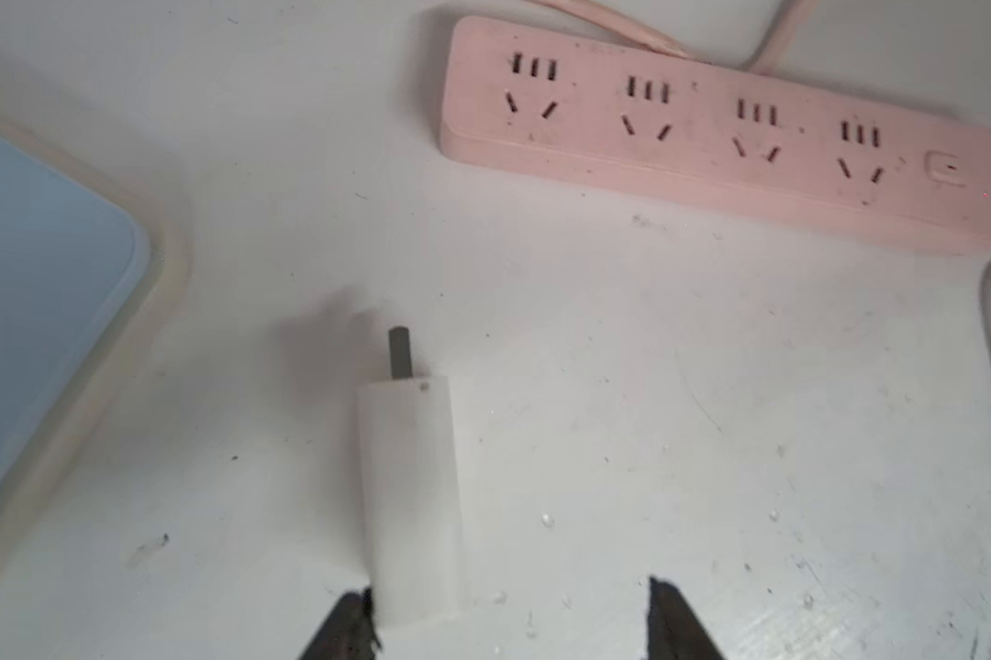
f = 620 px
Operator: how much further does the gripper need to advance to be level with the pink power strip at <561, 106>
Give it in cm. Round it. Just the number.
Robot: 15
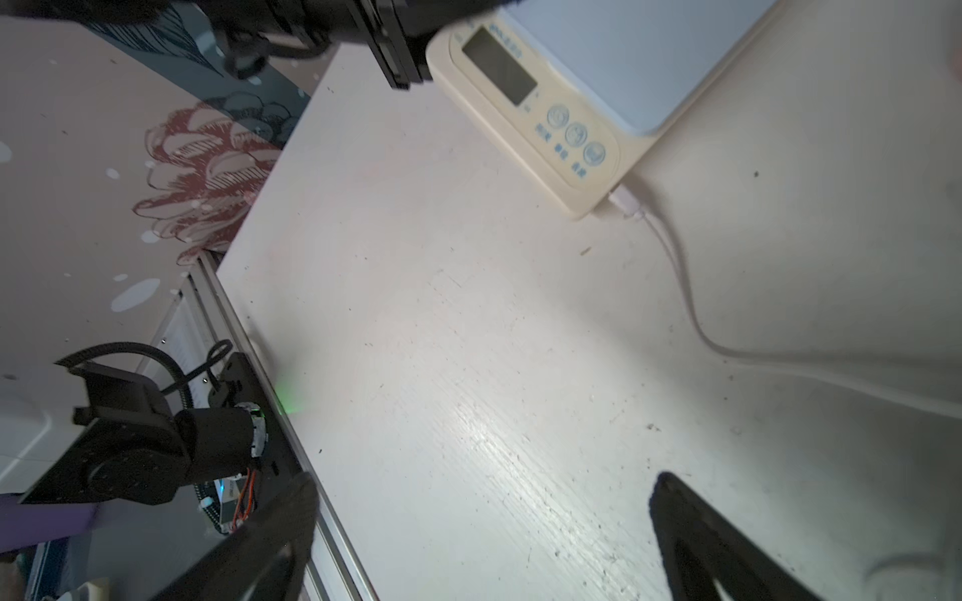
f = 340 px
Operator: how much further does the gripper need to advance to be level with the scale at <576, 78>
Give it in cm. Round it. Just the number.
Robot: 16
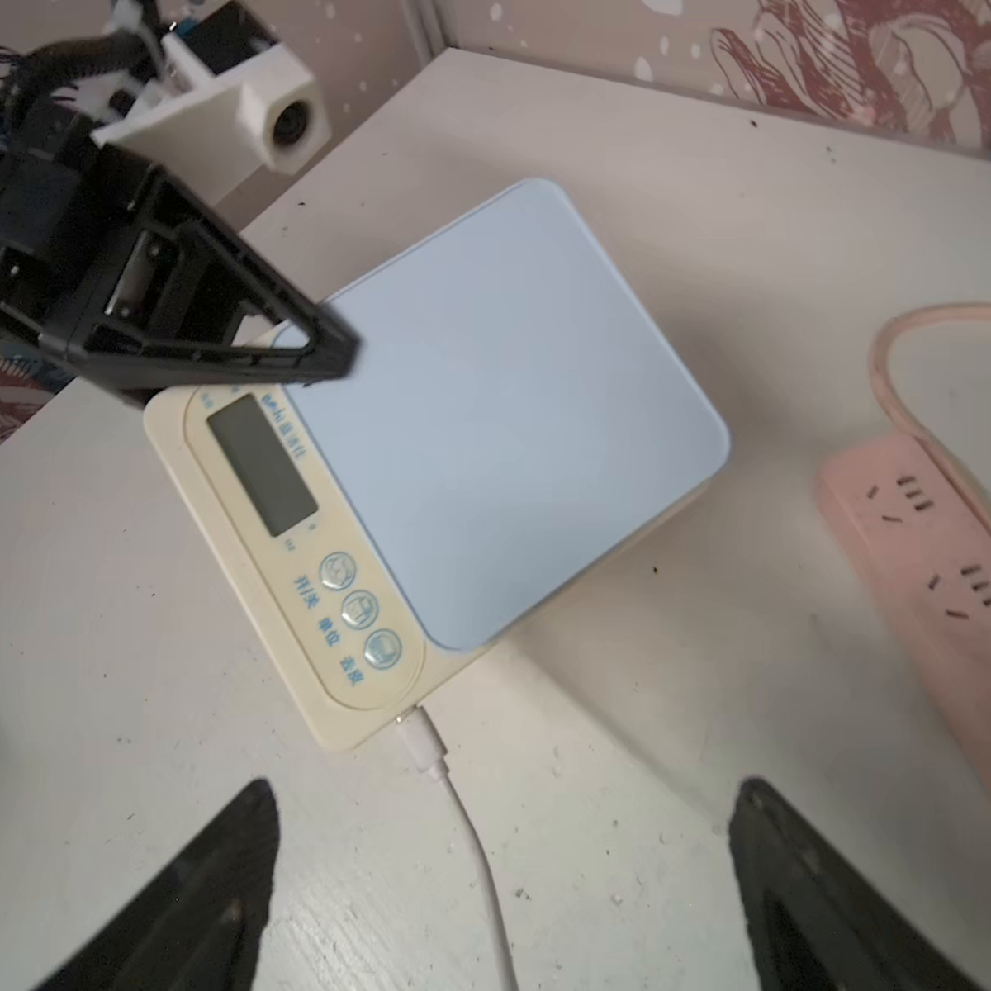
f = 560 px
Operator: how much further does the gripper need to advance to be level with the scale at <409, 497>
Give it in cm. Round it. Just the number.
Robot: 11
